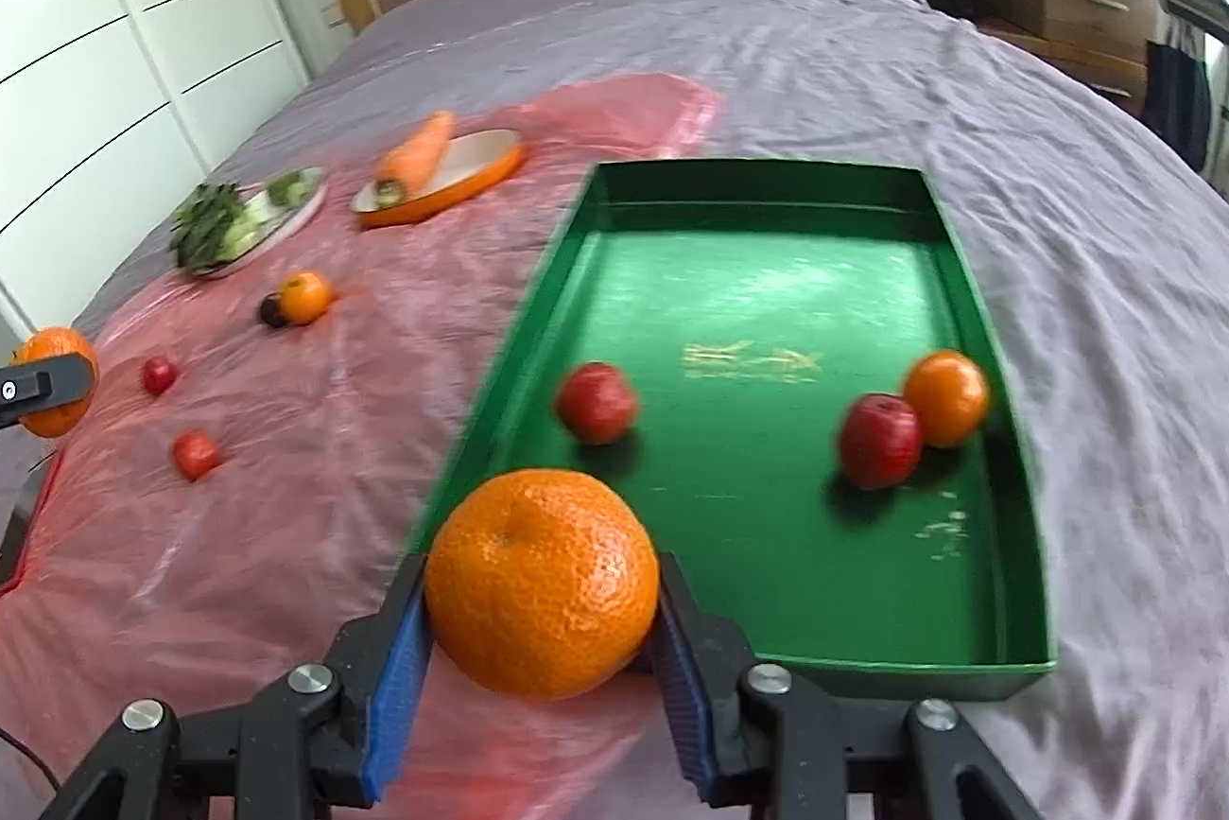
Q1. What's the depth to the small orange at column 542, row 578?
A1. 9.1 centimetres or so.

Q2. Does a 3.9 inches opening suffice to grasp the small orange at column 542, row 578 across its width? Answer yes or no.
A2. Yes.

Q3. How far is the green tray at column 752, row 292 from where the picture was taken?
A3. Looks like 28.5 centimetres.

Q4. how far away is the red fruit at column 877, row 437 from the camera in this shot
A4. Its depth is about 17.9 centimetres.

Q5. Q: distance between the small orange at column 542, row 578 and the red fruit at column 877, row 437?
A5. That's roughly 14.9 centimetres.

